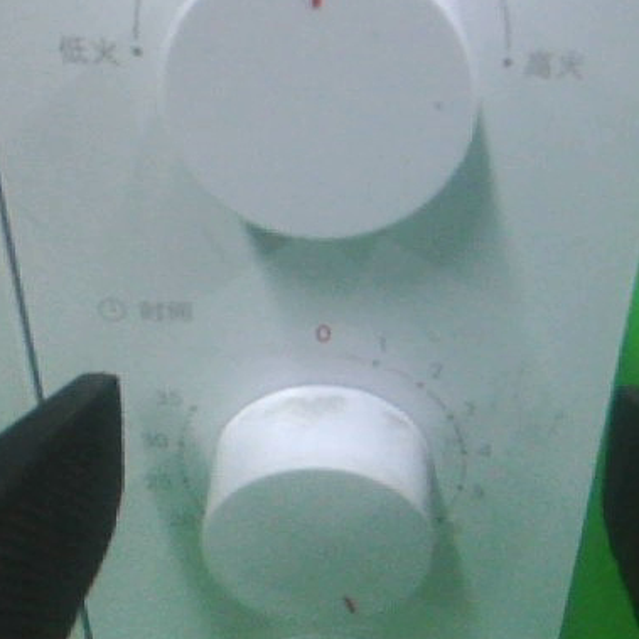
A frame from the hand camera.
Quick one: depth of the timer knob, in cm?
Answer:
About 12.4 centimetres
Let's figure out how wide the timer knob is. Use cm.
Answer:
About 3.3 centimetres
